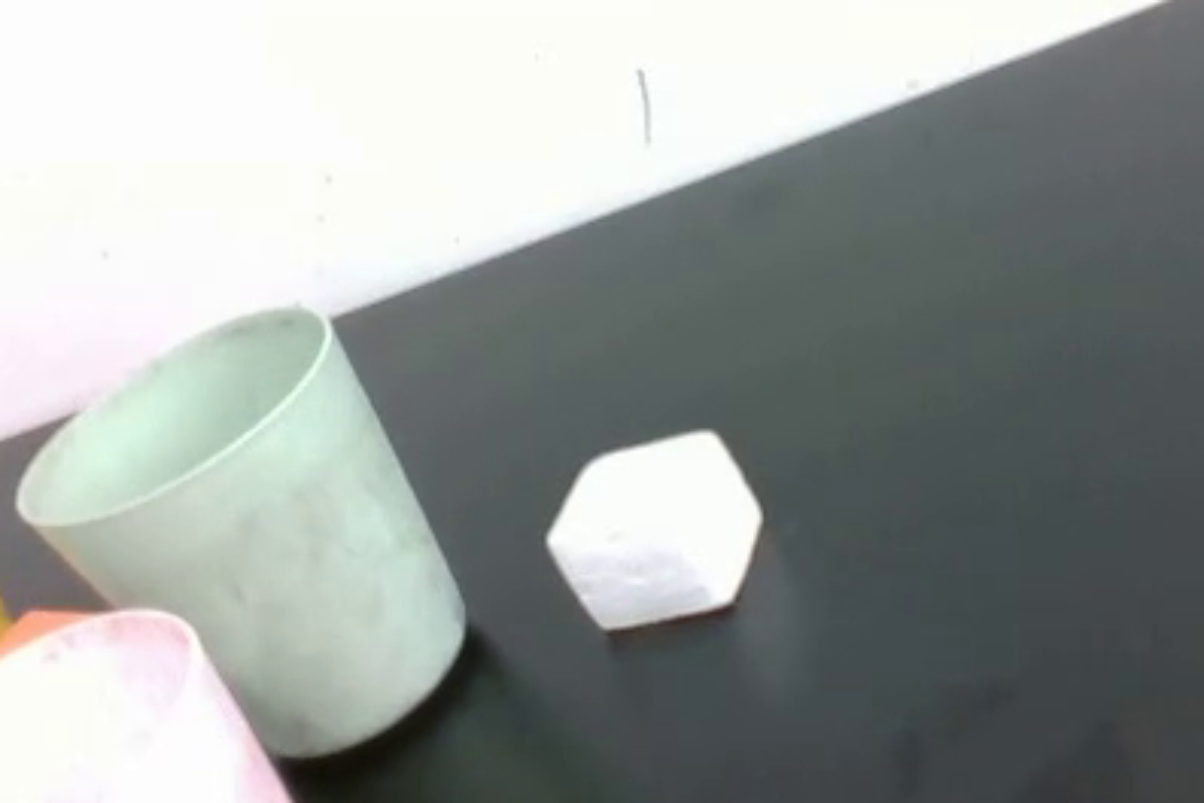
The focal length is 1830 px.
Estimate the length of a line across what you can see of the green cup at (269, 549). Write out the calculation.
True span ≈ 10.8 cm
Edges: (141, 373), (395, 722)
Apparent span = √((395 - 141)² + (722 - 373)²) = 432 px
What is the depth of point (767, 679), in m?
0.366
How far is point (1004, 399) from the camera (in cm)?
41.2
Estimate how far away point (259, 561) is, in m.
0.392
